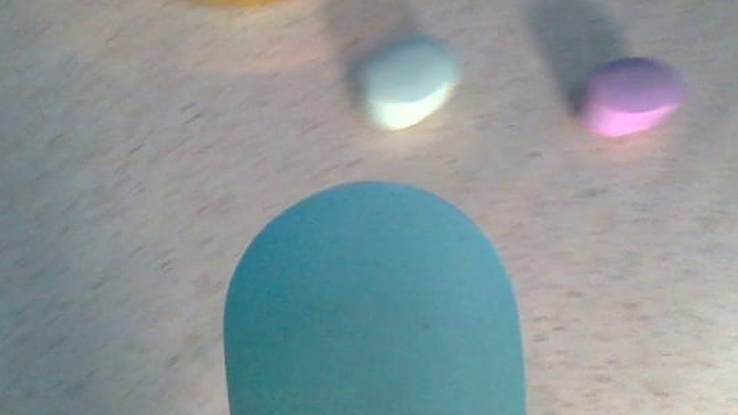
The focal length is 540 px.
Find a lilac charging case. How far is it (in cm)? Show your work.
Location: (631, 92)
Opposite edges: (580, 108), (681, 82)
Size in pixels = √((681 - 580)² + (108 - 82)²) = 104 px
True size ≈ 6.0 cm
Distance from the camera = focal length · true size / size in pixels = 540 · 6.0 / 104 = 31.2 cm
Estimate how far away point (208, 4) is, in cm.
32.6
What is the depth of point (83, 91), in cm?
28.6
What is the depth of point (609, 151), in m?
0.31
